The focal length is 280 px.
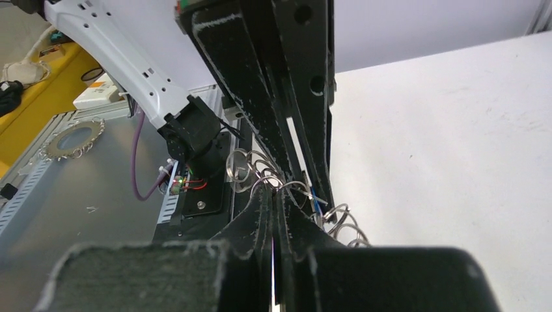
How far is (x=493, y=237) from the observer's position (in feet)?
1.146

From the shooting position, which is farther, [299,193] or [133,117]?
[133,117]

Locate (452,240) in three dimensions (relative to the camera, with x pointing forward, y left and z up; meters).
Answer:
(0.357, -0.225, -0.106)

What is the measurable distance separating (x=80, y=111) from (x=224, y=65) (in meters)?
0.888

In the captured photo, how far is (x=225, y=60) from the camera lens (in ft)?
0.413

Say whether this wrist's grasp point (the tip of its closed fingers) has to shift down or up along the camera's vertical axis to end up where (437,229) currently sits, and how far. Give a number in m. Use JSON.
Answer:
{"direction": "down", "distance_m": 0.077}

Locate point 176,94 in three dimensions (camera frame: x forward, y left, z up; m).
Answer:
(0.431, 0.154, 0.098)

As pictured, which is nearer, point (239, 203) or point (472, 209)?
point (472, 209)

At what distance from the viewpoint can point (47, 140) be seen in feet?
2.415

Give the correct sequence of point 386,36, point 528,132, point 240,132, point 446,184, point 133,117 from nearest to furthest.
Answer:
1. point 446,184
2. point 528,132
3. point 240,132
4. point 386,36
5. point 133,117

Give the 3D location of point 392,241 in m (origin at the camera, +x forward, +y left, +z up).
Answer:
(0.372, -0.155, -0.111)

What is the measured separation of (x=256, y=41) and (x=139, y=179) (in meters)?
0.521

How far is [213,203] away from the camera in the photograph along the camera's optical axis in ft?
1.545

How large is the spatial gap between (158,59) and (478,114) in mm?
706

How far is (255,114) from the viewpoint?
143 millimetres

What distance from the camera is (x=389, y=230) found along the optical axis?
0.384 m

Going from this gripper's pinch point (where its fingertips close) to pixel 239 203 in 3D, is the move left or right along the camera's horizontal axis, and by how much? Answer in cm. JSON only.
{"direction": "left", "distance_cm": 6.1}

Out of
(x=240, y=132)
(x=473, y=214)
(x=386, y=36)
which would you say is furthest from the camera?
(x=386, y=36)

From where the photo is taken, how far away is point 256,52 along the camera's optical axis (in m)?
0.126

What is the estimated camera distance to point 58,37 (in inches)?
103.79

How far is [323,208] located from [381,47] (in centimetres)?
64.8

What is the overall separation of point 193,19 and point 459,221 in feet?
1.322

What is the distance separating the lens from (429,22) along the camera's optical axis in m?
0.643

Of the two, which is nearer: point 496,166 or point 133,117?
point 496,166

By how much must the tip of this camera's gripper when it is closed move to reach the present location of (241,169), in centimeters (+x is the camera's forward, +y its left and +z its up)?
(36.6, 6.2, -0.3)

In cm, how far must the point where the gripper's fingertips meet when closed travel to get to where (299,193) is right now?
1.6

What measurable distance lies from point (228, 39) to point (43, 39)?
3.416m
